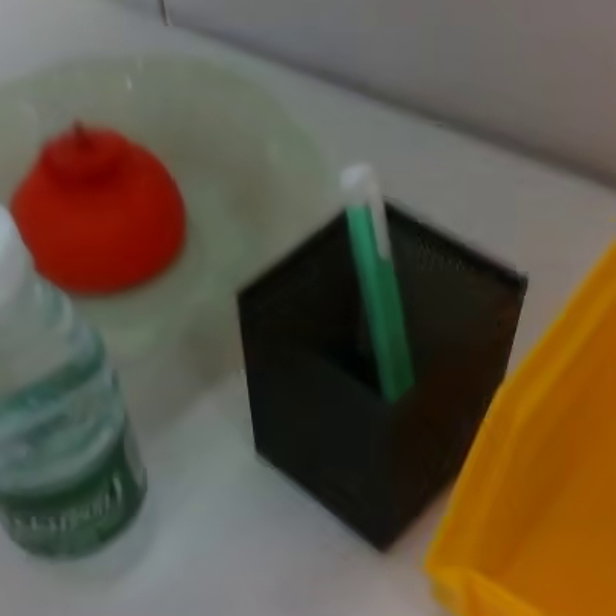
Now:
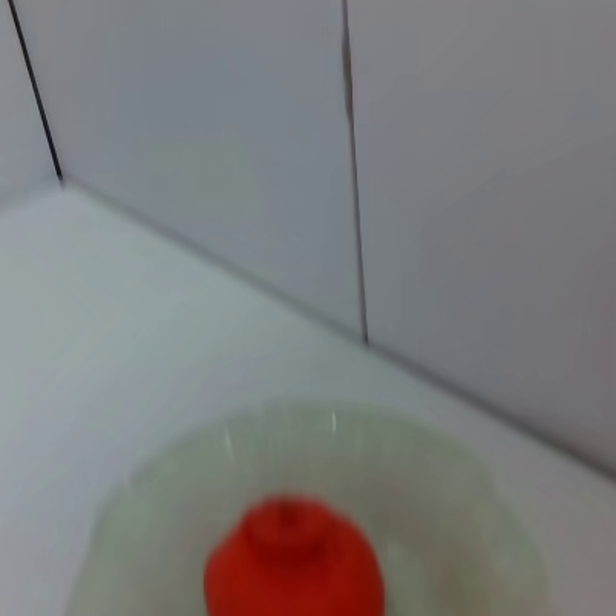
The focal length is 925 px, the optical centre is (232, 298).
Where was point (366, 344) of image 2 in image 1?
[165, 18]
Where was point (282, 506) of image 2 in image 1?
[79, 136]
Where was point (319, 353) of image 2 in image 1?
[116, 25]
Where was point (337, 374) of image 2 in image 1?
[135, 43]
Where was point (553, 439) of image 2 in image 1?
[338, 79]
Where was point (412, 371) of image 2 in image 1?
[208, 34]
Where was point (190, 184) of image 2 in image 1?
out of view
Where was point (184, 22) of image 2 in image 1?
out of view
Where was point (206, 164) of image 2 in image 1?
out of view
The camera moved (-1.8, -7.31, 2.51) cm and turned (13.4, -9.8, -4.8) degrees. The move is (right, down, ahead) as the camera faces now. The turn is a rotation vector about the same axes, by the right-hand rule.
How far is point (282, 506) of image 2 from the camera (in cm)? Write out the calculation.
Same point in image 1: (79, 136)
Lens distortion: small
Corrected for the turn = (79, 136) rotated by (-13.4, 9.8, 4.8) degrees = (245, 350)
Shift in y = 350 - 506 = -156 px
Pixels from centre = 350 - 298 = 52 px
Depth = (focal length × move down - pixels from centre × move ahead) / shift = (925 × (-7.31) - 52 × 2.51) / (-156) = (-6761.75 - 130.52) / (-156) = -6892.27 / (-156) = 44.2 cm
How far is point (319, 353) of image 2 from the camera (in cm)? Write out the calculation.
Same point in image 1: (116, 25)
Lens distortion: small
Corrected for the turn = (116, 25) rotated by (-13.4, 9.8, 4.8) degrees = (290, 248)
Shift in y = 248 - 353 = -105 px
Pixels from centre = 248 - 298 = -50 px
Depth = (focal length × move down - pixels from centre × move ahead) / shift = (925 × (-7.31) - (-50) × 2.51) / (-105) = (-6761.75 - (-125.5)) / (-105) = -6636.25 / (-105) = 63.2 cm
